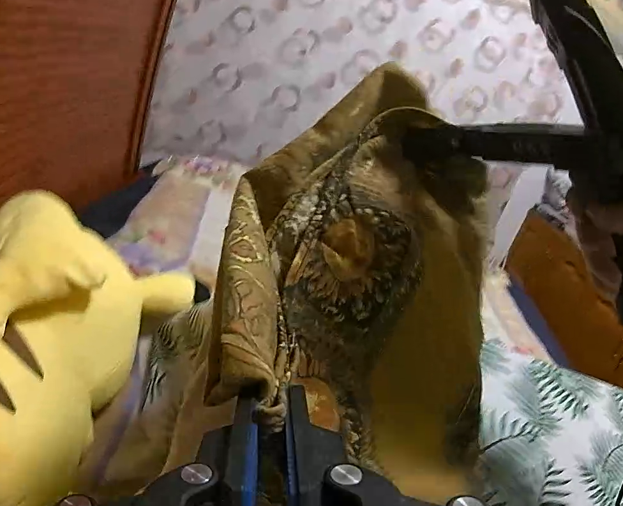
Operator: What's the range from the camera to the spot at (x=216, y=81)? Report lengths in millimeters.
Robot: 1845 mm
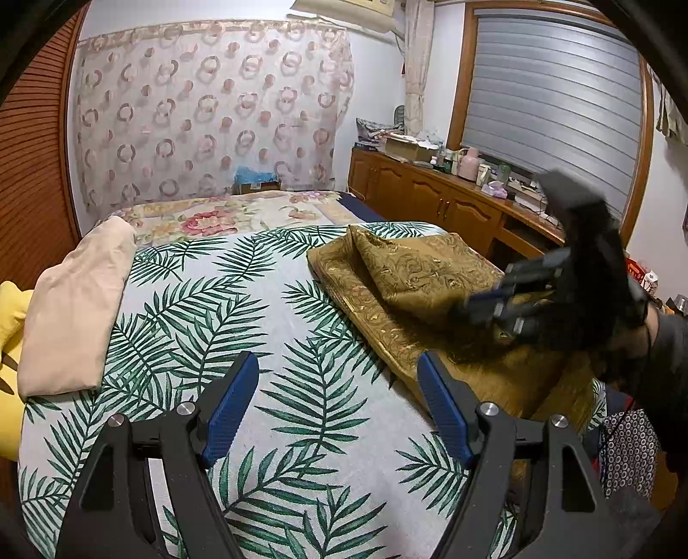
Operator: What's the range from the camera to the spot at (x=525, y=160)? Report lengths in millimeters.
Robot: 1318 mm
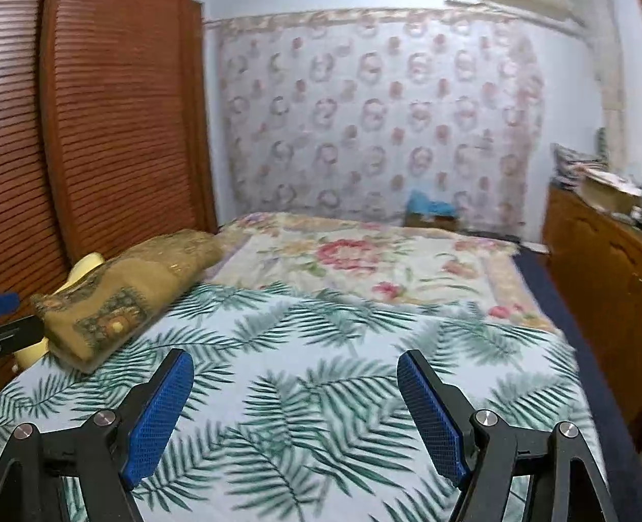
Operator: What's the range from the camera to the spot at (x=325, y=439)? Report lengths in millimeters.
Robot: 233 mm
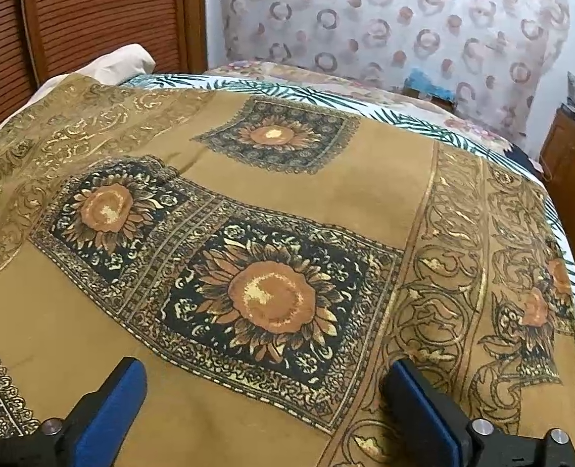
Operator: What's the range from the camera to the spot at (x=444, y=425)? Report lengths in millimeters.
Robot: 68 mm
